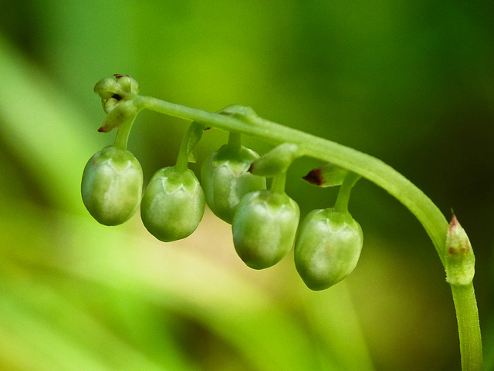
Depth of the light green stem @ (346, 192) from the viewer (mm)? 66mm
How far does the camera sit from the ribbed seedpod @ (112, 186) (mm)? 66mm
How much distance separates the camera from the seedpod cluster @ (263, 201) (mm)? 63mm
I need to know: is the unripe green fruit @ (327, 247) over 100mm from the camera? True or false? False
What's the length of the vector from the seedpod cluster @ (263, 201) to the ribbed seedpod @ (112, 186) (mm)? 11mm
